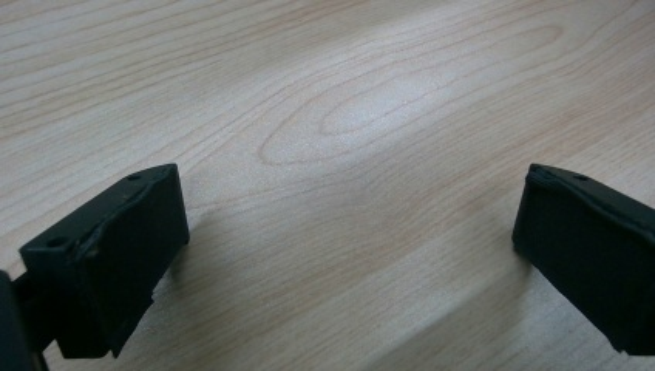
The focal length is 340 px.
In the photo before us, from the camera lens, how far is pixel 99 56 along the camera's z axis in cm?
13.4

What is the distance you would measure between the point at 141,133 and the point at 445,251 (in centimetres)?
11.3

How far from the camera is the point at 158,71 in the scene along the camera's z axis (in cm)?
13.2

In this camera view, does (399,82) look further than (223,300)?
Yes

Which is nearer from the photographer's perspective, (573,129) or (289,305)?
(289,305)

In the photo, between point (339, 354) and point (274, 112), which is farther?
point (274, 112)

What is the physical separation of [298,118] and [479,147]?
0.066 m

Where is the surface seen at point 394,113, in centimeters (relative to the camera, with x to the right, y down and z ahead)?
(2.5, -2.7, 12.4)

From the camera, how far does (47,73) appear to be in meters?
0.132

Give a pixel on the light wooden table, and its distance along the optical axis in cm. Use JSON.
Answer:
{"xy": [356, 99], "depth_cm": 12.7}

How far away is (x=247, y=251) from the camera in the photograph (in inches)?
4.19

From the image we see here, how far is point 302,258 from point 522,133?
3.58 inches

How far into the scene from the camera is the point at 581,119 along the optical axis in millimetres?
123

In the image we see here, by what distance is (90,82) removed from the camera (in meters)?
0.129

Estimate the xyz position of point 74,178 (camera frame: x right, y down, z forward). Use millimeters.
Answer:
(-87, -2, 114)

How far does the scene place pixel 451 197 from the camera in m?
0.112

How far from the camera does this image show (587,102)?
0.415ft

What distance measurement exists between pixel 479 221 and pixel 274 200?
0.222ft
